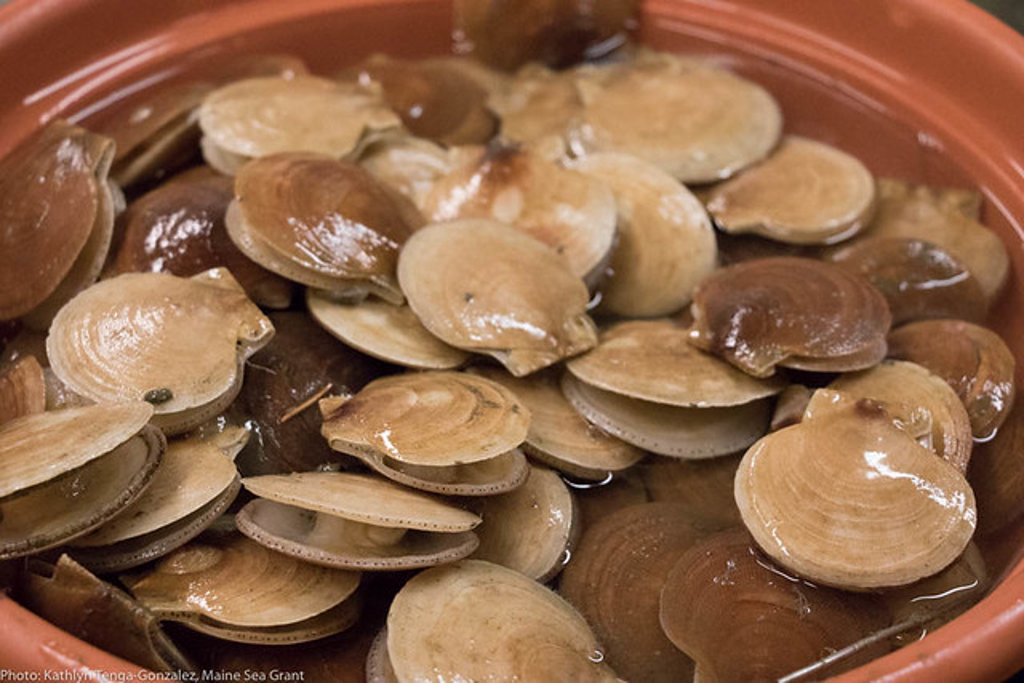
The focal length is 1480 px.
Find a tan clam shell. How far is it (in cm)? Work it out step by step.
Position in the image: (244, 591)
Opposite edges: (122, 578), (351, 602)
Size in pixels = √((351 - 122)² + (602 - 578)²) = 230 px
Actual size ≈ 9.7 cm
Depth = focal length · actual size / size in pixels = 1480 · 9.7 / 230 = 62.4 cm
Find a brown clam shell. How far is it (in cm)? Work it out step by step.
Position in the image: (791, 317)
Opposite edges: (692, 309), (888, 323)
Size in pixels = √((888 - 692)² + (323 - 309)²) = 196 px
Actual size ≈ 9.5 cm
Depth = focal length · actual size / size in pixels = 1480 · 9.5 / 196 = 71.7 cm
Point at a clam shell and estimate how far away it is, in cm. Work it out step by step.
Position in the image: (855, 499)
Opposite edges: (736, 474), (973, 528)
Size in pixels = √((973 - 736)² + (528 - 474)²) = 243 px
Actual size ≈ 10.5 cm
Depth = focal length · actual size / size in pixels = 1480 · 10.5 / 243 = 64.0 cm
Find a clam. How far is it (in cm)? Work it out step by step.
Position in the image: (354, 520)
Opposite edges: (245, 507), (476, 539)
Size in pixels = √((476 - 245)² + (539 - 507)²) = 233 px
Actual size ≈ 9.8 cm
Depth = focal length · actual size / size in pixels = 1480 · 9.8 / 233 = 62.2 cm
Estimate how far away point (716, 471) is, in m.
0.717
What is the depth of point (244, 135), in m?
0.817
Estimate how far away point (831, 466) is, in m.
0.651
